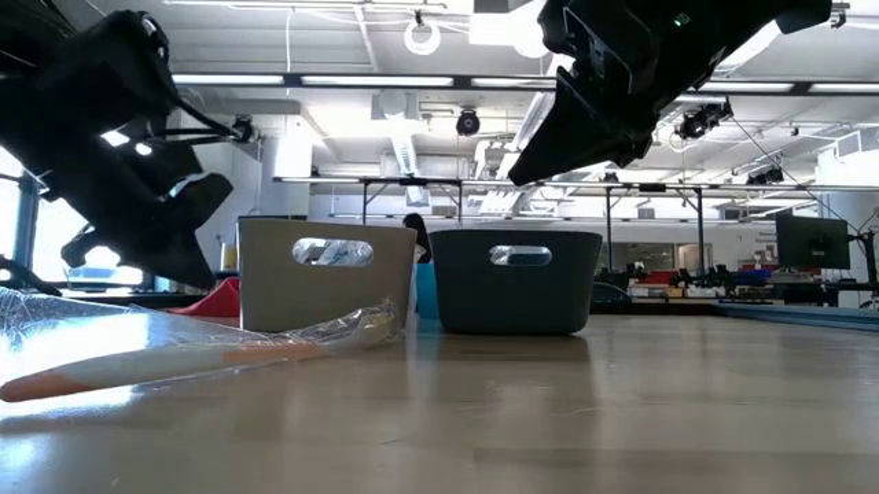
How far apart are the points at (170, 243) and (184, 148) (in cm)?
9.9
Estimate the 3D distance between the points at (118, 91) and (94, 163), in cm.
7.4
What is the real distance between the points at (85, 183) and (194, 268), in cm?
11.0
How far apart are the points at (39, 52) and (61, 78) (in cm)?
4.8
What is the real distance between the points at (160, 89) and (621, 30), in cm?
30.6
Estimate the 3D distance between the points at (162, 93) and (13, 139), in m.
0.11
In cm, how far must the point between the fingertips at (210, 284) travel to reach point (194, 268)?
3.1
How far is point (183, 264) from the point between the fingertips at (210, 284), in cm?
4.5
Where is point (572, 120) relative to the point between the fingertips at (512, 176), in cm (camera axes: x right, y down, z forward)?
3.6, -3.4, -2.5
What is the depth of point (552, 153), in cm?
30.5
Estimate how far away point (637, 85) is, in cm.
22.9
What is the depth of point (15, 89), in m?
0.31
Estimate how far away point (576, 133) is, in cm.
29.8
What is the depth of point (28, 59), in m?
0.32
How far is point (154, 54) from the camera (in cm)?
33.4
